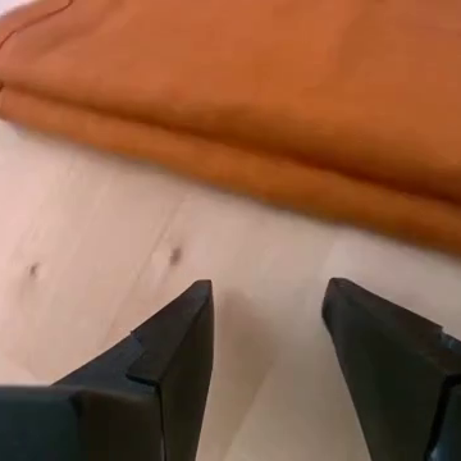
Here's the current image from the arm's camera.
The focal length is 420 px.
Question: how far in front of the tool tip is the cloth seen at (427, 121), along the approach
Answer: 10 millimetres

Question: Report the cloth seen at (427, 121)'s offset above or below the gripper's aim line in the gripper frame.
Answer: 47 millimetres up

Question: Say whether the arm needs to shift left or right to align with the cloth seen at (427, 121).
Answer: right

